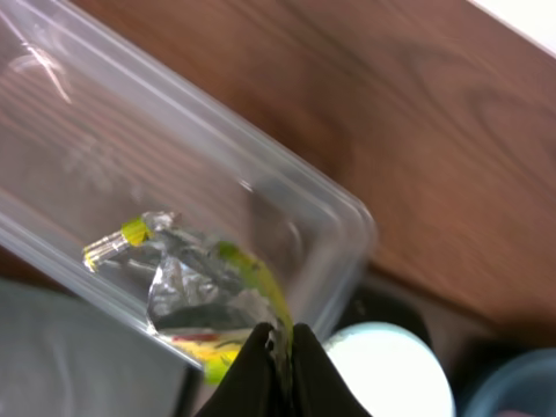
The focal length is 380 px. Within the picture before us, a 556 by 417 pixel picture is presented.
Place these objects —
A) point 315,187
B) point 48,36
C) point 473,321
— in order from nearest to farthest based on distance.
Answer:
point 315,187 → point 48,36 → point 473,321

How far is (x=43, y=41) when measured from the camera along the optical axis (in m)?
0.305

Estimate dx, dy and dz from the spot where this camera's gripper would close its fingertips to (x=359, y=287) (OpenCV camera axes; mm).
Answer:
(73, 36, 236)

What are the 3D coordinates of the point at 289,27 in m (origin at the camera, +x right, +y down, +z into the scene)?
(0.010, -0.173, 0.359)

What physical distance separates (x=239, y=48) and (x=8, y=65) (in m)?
0.193

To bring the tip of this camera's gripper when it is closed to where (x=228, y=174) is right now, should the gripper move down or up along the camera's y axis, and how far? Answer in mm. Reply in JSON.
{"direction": "up", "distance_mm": 63}

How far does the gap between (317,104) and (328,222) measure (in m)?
0.126

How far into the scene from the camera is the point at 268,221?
0.326 m

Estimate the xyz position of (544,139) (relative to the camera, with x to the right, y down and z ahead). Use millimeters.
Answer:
(280, -72, 391)

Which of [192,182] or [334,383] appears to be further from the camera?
[192,182]

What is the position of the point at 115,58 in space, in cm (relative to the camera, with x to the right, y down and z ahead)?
(-10.8, -10.0, 24.9)

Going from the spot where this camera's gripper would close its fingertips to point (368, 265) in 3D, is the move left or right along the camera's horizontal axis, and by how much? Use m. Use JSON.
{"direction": "right", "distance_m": 0.082}

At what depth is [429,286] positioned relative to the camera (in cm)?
34.6

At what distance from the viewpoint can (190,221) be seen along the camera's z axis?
315 millimetres

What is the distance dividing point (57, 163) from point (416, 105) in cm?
32.9

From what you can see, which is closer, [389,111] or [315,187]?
[315,187]

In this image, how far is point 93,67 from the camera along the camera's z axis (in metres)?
0.300

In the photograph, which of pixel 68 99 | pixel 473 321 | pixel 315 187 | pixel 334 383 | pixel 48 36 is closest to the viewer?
pixel 334 383

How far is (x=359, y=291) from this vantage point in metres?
0.331

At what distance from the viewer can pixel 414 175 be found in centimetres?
36.0

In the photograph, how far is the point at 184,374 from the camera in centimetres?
29.6

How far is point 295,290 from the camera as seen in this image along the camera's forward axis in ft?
1.048

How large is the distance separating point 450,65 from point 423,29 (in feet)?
0.151

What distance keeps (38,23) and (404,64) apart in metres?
0.318

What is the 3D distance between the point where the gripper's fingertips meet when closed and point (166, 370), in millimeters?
236

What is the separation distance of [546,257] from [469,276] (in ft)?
0.294
